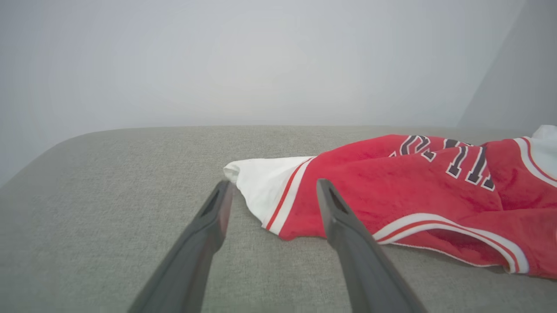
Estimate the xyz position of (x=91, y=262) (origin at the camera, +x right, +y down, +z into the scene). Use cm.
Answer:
(-15.8, 9.5, 17.2)

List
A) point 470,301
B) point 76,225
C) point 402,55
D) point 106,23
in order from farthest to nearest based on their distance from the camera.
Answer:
1. point 402,55
2. point 106,23
3. point 76,225
4. point 470,301

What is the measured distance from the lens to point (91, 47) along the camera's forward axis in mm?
395

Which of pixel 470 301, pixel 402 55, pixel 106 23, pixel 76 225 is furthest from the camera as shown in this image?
pixel 402 55

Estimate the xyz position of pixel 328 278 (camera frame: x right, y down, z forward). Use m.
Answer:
(0.039, 0.099, 0.163)

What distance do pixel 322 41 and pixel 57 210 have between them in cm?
51.5

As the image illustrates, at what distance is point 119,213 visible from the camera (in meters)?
0.212

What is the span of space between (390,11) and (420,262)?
1.639 feet

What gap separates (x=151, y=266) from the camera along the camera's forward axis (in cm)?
16.9

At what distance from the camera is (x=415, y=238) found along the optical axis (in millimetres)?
180

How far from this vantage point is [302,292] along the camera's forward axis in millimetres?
156

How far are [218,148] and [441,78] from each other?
2.059 ft

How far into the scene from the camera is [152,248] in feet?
0.596

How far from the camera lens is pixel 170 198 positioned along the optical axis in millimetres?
224

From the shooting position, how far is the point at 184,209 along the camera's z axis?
213 mm

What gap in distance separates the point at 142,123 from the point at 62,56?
0.190 metres

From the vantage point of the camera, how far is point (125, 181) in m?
0.248

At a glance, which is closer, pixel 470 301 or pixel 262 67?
pixel 470 301

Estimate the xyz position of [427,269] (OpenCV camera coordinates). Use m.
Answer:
(0.123, 0.098, 0.170)

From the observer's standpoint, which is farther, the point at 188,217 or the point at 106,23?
the point at 106,23

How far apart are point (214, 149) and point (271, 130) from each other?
9.5cm

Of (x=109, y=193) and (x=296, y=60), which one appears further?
(x=296, y=60)

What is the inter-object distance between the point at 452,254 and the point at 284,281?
0.147 m
